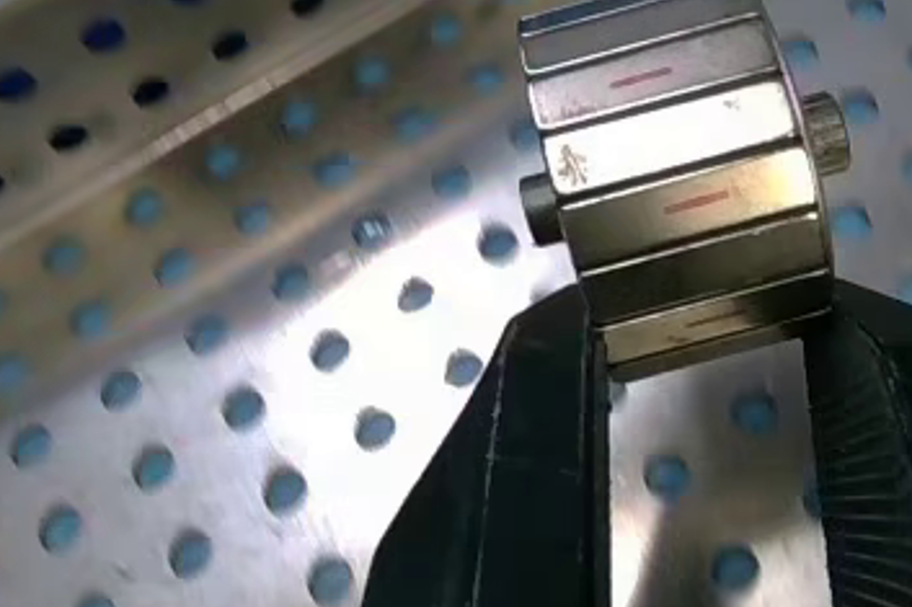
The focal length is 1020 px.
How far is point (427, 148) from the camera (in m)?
0.17
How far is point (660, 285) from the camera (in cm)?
9.3
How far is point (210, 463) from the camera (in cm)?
14.4
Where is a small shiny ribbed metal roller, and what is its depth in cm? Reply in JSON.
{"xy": [685, 148], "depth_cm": 9.2}
